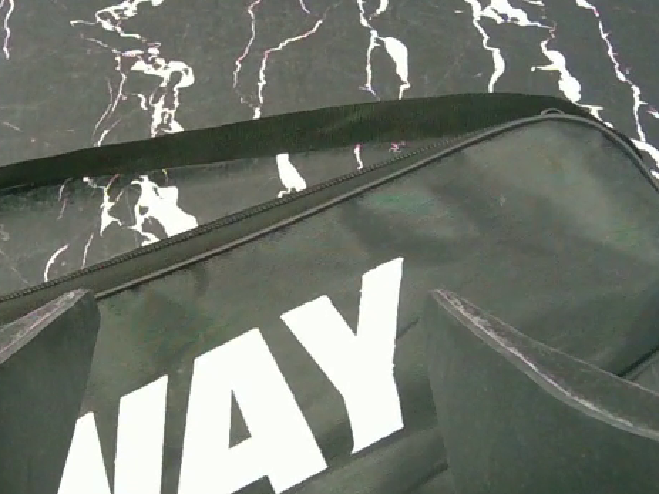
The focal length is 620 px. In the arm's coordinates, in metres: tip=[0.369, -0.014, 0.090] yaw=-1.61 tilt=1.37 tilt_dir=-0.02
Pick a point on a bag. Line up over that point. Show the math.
Bag: pixel (252, 450)
Where the gripper would land: (276, 384)
Error right in the picture ≈ -0.007 m
Error up in the picture ≈ -0.022 m
Picture right, in the arm's axes = (cos(yaw), sin(yaw)) = (cos(-1.61), sin(-1.61)) = (-0.039, -0.999)
Picture up, in the arm's axes = (-sin(yaw), cos(yaw)) = (0.999, -0.039)
Move = error right × picture right + error up × picture up = -0.007 × (-0.039, -0.999) + (-0.022) × (0.999, -0.039) = (-0.022, 0.008) m
New position = tip + move = (0.369, -0.014) + (-0.022, 0.008) = (0.347, -0.006) m
Length of the move = √((-0.022)² + 0.008²) = 0.023 m
Lined up already (within 0.02 m)? 0.023 ≥ 0.02, so no
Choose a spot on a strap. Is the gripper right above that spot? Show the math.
Strap: pixel (446, 116)
Where the gripper would land: (276, 384)
Error right in the picture ≈ 0.071 m
Error up in the picture ≈ 0.108 m
Picture right, in the arm's axes = (cos(yaw), sin(yaw)) = (cos(-1.61), sin(-1.61)) = (-0.039, -0.999)
Picture up, in the arm's axes = (-sin(yaw), cos(yaw)) = (0.999, -0.039)
Move = error right × picture right + error up × picture up = 0.071 × (-0.039, -0.999) + 0.108 × (0.999, -0.039) = (0.105, -0.075) m
New position = tip + move = (0.369, -0.014) + (0.105, -0.075) = (0.474, -0.089) m
Length of the move = √(0.105² + (-0.075)²) = 0.129 m
Lined up (within 0.02 m)? 0.129 ≥ 0.02, so no
